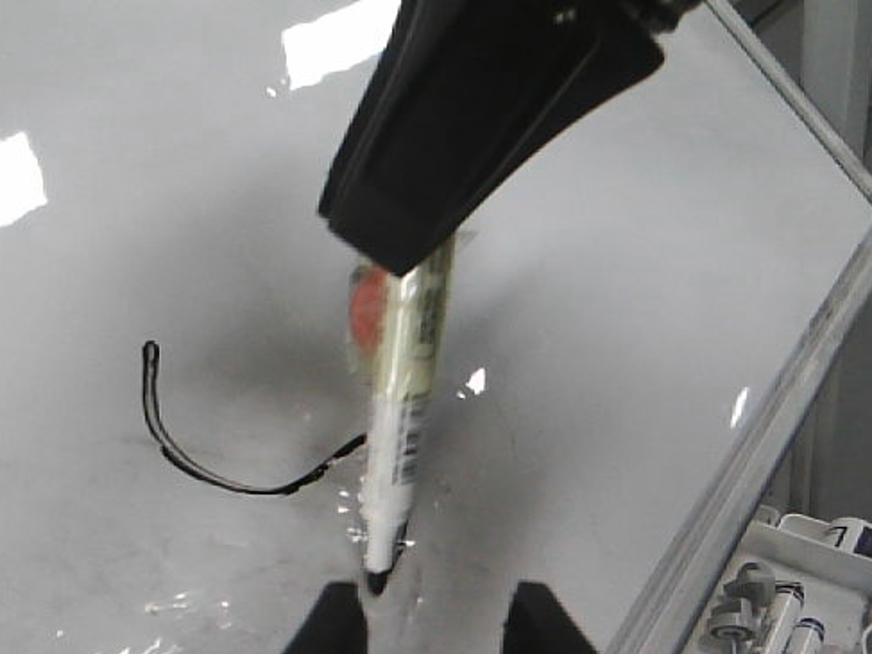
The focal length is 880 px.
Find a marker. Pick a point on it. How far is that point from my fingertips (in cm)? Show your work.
Where the fingertips would meet: at (429, 645), depth ≈ 11.6 cm
Marker: at (414, 296), depth ≈ 20.1 cm
Ahead = object depth - fingertip depth = 20.1 - 11.6 = 8.5 cm
Right of the fingertips ≈ -0.4 cm
Down from the fingertips ≈ -5.5 cm
Total distance = √(ahead² + right² + down²) = √(8.5² + (-0.4)² + (-5.5)²) = 10.1 cm
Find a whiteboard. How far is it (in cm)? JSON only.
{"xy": [92, 178], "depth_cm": 24.5}
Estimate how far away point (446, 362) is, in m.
0.29
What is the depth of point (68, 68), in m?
0.26
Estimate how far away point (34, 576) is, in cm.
19.6
